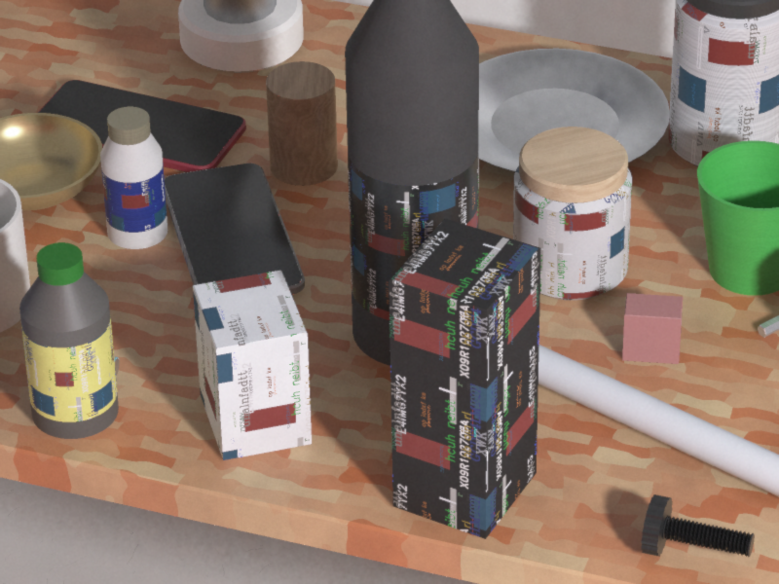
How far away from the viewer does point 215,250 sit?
213.1 centimetres

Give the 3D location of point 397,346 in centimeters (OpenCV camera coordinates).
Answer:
(0.5, 3.4, 183.5)

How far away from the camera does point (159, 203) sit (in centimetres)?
213.6

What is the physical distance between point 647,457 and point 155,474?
326mm

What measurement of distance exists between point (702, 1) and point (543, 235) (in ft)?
0.724

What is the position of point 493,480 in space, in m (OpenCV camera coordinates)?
(0.066, 0.120, 1.874)

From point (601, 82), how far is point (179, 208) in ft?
1.173

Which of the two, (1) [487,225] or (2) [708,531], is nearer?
(2) [708,531]

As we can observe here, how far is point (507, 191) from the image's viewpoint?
2199 mm

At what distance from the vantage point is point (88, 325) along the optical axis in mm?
1928

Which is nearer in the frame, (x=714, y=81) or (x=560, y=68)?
(x=714, y=81)

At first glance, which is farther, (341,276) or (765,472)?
(341,276)

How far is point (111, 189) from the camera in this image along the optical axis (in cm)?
212.2

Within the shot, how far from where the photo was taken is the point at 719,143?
219.2cm

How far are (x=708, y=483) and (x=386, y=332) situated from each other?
24.8 cm

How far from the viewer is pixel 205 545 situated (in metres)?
2.820

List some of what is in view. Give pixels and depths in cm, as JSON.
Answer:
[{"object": "box", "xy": [252, 364], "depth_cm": 191.6}, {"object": "block", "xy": [652, 328], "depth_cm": 201.6}]

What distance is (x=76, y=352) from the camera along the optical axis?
193.6 centimetres
